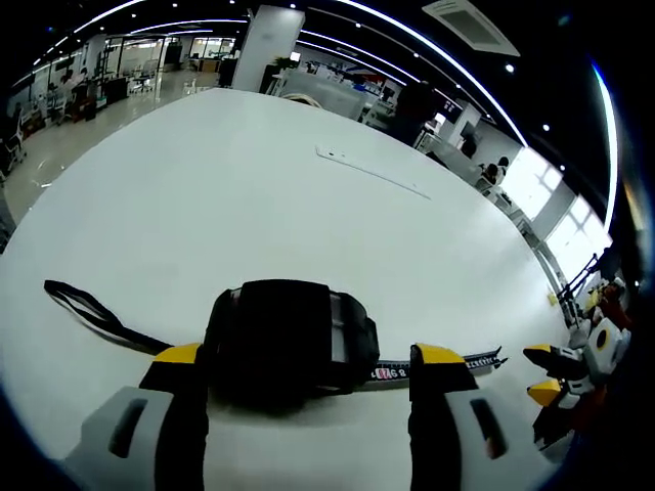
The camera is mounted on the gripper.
Query: What depth does the camera see the spot at pixel x=267, y=115 at?
Result: 49.9 cm
Query: Which one is closer up, the spot at pixel x=243, y=222 or the spot at pixel x=154, y=350?
Result: the spot at pixel x=154, y=350
Query: Looking at this photo, is the spot at pixel x=326, y=201 farther from the camera than the spot at pixel x=410, y=330? Yes or no?
Result: yes
Query: Range to the spot at pixel x=274, y=181?
Result: 27.6 cm
Query: How far is the spot at pixel x=213, y=122 from me, looking through this camera?
Result: 36.2 cm
